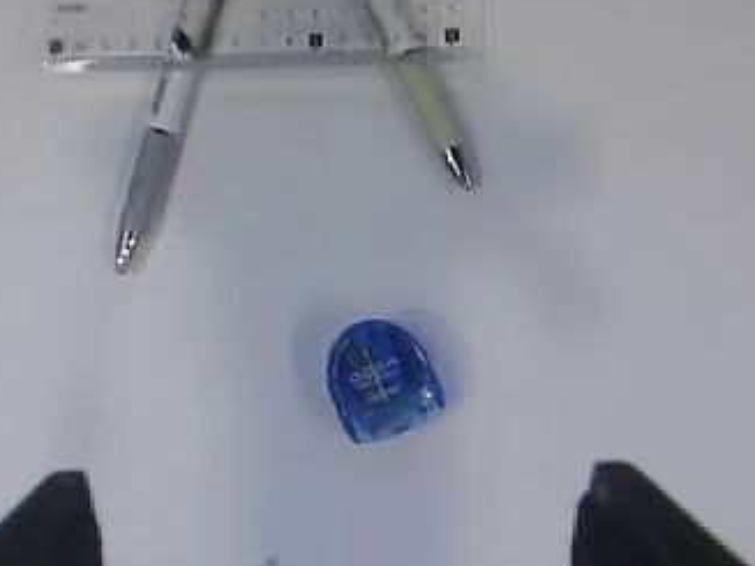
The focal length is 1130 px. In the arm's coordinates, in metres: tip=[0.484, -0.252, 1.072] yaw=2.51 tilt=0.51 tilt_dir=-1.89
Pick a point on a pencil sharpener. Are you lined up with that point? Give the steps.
Pencil sharpener: at (384, 380)
Spot straight below the gripper: (445, 374)
Error right in the picture ≈ -0.020 m
Error up in the picture ≈ -0.001 m
Picture right, in the arm's axes = (cos(yaw), sin(yaw)) = (cos(2.51), sin(2.51)) = (-0.807, 0.590)
Picture up, in the arm's axes = (-sin(yaw), cos(yaw)) = (-0.590, -0.807)
Move = error right · picture right + error up · picture up = -0.020 · (-0.807, 0.590) + (-0.001) · (-0.590, -0.807) = (0.017, -0.011) m
Goal = tip + move = (0.484, -0.252) + (0.017, -0.011) = (0.501, -0.263) m
Length of the move = √(0.017² + (-0.011)²) = 0.02025 m
Lined up (within 0.02 m)? 0.02025 ≥ 0.02, so no
